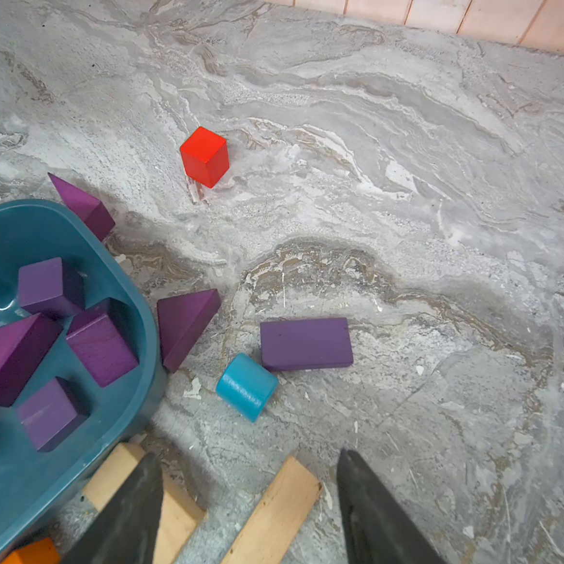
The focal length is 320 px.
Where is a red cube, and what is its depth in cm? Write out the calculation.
Pixel: (206, 160)
Edges: (189, 176), (221, 137)
Apparent span = sqrt((221 - 189)^2 + (176 - 137)^2) = 50 px
Physical span: about 4.3 cm
Depth = focal length * physical span / apparent span = 320 * 4.3 / 50 = 27.5 cm
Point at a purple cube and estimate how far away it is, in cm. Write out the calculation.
Pixel: (51, 413)
Edges: (35, 393), (66, 436)
Apparent span = sqrt((66 - 35)^2 + (436 - 393)^2) = 53 px
Physical span: about 3.4 cm
Depth = focal length * physical span / apparent span = 320 * 3.4 / 53 = 20.5 cm
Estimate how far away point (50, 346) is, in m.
0.24
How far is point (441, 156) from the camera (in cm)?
29.9
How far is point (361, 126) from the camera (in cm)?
31.9
